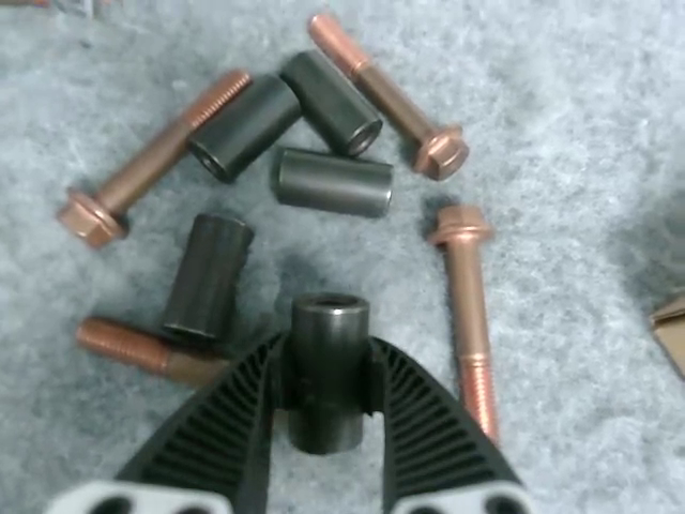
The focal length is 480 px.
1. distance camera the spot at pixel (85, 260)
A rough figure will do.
approx. 14 cm
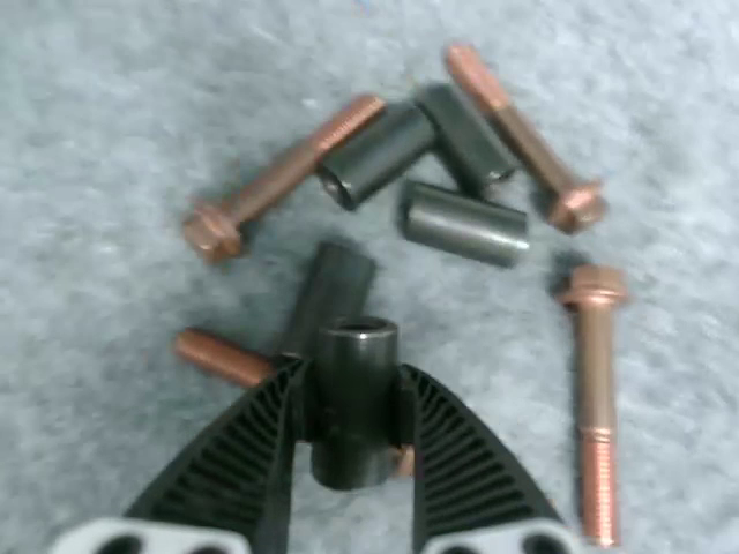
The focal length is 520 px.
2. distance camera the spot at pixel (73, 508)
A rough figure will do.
approx. 13 cm
